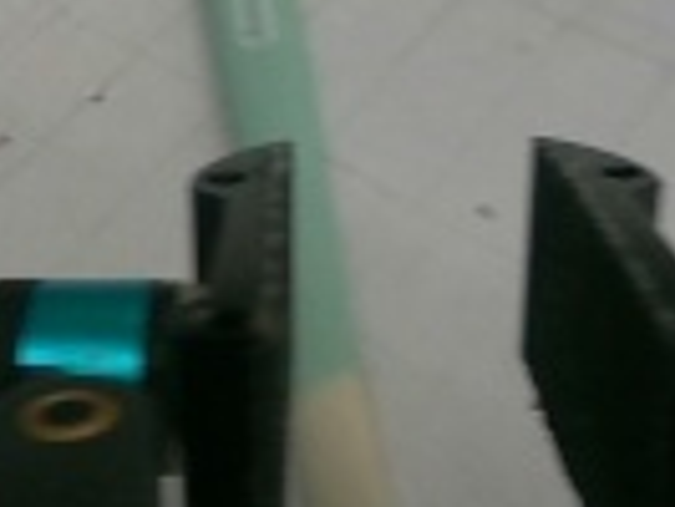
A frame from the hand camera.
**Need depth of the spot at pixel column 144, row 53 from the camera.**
Its depth is about 7.5 inches.

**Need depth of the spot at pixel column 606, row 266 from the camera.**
Its depth is about 3.4 inches.

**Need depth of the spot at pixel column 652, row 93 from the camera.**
Its depth is about 7.1 inches.

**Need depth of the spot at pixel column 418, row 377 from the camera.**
Its depth is about 6.1 inches.

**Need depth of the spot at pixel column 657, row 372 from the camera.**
Its depth is about 3.0 inches.

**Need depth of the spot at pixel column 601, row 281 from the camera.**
Its depth is about 3.4 inches.

